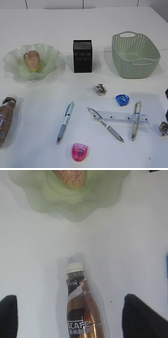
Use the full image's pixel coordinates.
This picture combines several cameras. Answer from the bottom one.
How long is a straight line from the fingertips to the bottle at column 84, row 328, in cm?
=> 25.6
